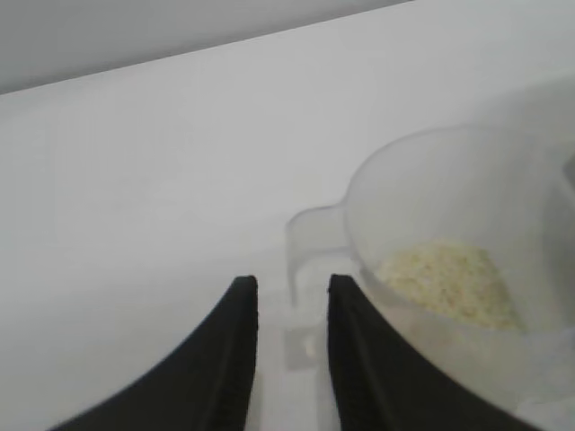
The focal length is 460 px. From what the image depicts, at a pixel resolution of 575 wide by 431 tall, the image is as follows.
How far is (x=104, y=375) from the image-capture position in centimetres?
17.8

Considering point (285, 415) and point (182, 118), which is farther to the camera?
point (182, 118)

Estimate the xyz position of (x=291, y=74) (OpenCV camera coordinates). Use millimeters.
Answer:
(-1, -88, 315)

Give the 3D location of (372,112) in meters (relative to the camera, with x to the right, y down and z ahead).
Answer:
(0.047, -0.054, 0.276)

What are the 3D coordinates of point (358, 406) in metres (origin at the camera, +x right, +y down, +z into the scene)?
(0.011, 0.035, 0.080)

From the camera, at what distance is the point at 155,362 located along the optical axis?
180 mm

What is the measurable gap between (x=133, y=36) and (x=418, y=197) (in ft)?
0.88

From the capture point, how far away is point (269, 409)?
0.16 meters

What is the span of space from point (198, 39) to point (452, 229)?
10.44 inches

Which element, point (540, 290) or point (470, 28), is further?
point (470, 28)

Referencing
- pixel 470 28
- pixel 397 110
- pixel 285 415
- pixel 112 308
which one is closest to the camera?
pixel 285 415

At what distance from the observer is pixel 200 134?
278mm

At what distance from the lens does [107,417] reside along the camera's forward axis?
0.201ft

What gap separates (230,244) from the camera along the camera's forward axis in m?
0.22

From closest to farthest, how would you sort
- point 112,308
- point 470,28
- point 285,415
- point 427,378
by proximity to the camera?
point 427,378, point 285,415, point 112,308, point 470,28

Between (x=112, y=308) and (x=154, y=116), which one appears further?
(x=154, y=116)

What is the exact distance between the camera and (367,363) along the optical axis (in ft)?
0.26

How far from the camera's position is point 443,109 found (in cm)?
27.1

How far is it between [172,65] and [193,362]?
298mm

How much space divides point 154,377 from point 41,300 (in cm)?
15.9

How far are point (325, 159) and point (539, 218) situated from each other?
0.11m

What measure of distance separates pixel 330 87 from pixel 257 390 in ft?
0.65

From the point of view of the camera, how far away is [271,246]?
21.3 cm
